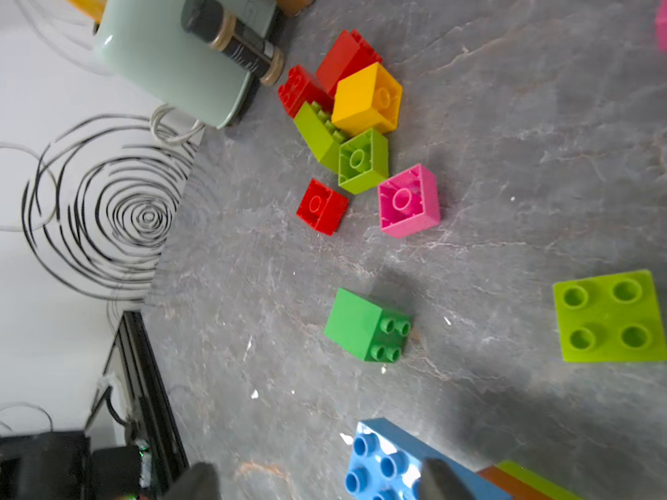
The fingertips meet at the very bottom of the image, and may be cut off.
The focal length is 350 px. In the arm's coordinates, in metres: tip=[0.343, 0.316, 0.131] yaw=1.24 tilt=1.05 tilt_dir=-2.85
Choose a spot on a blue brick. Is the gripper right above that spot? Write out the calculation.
Blue brick: pixel (383, 480)
Going straight down, the gripper lands at: (487, 445)
Error right in the image ≈ -0.024 m
Error up in the image ≈ -0.011 m
Image right, in the arm's axes = (cos(yaw), sin(yaw)) = (cos(1.24), sin(1.24)) = (0.325, 0.946)
Image up, in the arm's axes = (-sin(yaw), cos(yaw)) = (-0.946, 0.325)
Move = error right × image right + error up × image up = -0.024 × (0.325, 0.946) + (-0.011) × (-0.946, 0.325) = (0.003, -0.026) m
Goal = tip + move = (0.343, 0.316) + (0.003, -0.026) = (0.346, 0.290) m
Distance to move = √(0.003² + (-0.026)²) = 0.026 m
Lined up (within 0.02 m)? 0.026 ≥ 0.02, so no
